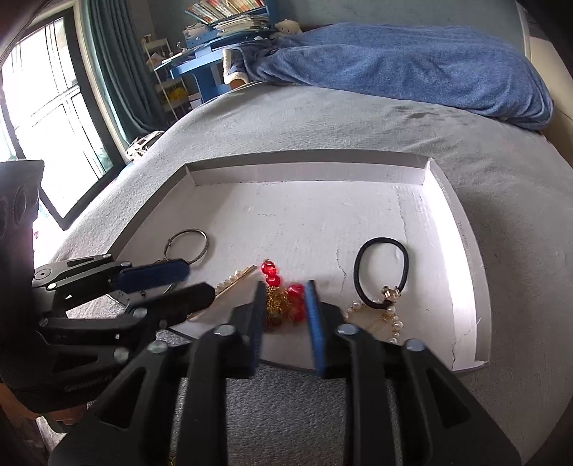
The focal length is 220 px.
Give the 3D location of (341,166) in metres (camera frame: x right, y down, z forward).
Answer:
(0.059, -0.070, 0.212)

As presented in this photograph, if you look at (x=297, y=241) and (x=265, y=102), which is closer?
(x=297, y=241)

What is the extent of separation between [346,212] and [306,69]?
780mm

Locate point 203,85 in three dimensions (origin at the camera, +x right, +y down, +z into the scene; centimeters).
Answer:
(-66.1, -124.2, 143.1)

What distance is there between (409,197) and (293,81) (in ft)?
2.551

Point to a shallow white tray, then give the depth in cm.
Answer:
[465,258], 10.9 cm

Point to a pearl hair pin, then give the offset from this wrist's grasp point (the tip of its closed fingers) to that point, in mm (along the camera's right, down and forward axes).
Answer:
[235, 277], offset (-38, -4, 32)

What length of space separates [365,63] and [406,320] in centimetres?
82.7

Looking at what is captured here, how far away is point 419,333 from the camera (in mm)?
108

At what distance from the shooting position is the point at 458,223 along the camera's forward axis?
0.409 ft

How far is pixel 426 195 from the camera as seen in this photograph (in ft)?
0.601

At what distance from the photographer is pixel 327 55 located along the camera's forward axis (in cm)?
62.9

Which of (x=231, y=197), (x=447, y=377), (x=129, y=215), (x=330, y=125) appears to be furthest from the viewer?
(x=330, y=125)

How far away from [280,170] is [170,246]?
0.468 feet

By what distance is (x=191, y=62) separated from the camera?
1072 millimetres

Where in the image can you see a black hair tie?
[381, 272]

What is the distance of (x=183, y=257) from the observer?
0.630 feet

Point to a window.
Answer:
(47, 118)

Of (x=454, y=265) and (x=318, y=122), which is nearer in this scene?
(x=454, y=265)

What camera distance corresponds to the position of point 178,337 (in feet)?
0.447

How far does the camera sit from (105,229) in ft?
0.847
